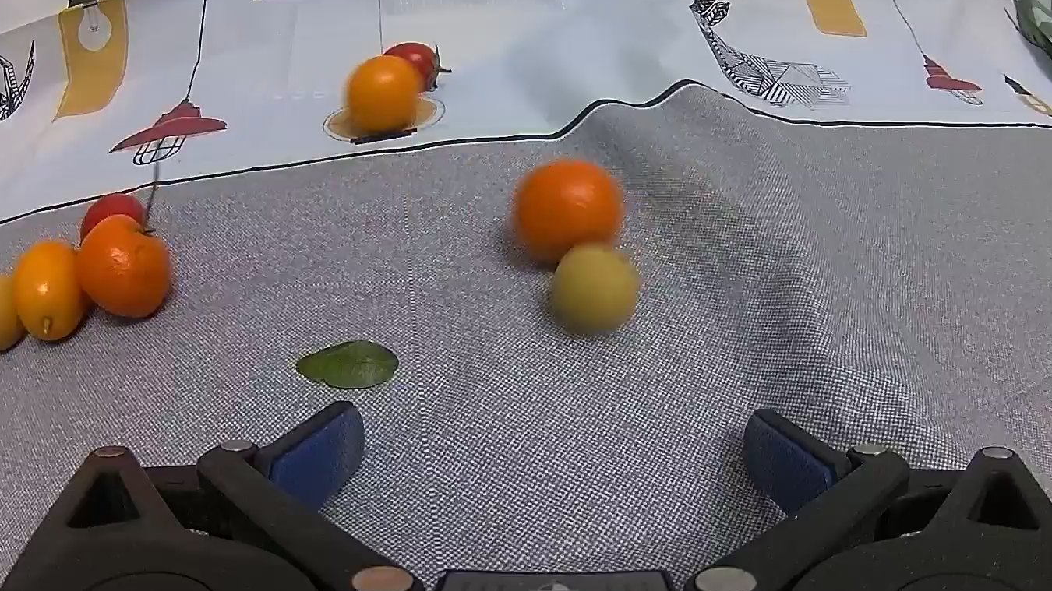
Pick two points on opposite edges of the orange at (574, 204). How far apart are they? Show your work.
Real size ≈ 3.9 cm
Opposite edges: (513, 227), (619, 188)
Size in pixels = √((619 - 513)² + (227 - 188)²) = 113 px
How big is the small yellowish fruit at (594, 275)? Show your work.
Real size ≈ 2.7 cm
Opposite edges: (594, 243), (594, 333)
Size in pixels = 333 - 243 = 90 px
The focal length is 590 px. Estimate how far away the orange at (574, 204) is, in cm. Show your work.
Depth = focal length · real size / size in pixels = 590 · 3.9 / 113 = 20.4 cm
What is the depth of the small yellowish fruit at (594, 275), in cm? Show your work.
Depth = focal length · real size / size in pixels = 590 · 2.7 / 90 = 17.7 cm
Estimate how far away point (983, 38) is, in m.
0.480
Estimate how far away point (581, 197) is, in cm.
19.2
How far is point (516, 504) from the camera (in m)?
0.132
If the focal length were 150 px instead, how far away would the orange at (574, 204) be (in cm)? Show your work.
Depth = focal length · real size / size in pixels = 150 · 3.9 / 113 = 5.2 cm
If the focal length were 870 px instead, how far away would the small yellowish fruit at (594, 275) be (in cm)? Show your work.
Depth = focal length · real size / size in pixels = 870 · 2.7 / 90 = 26.1 cm
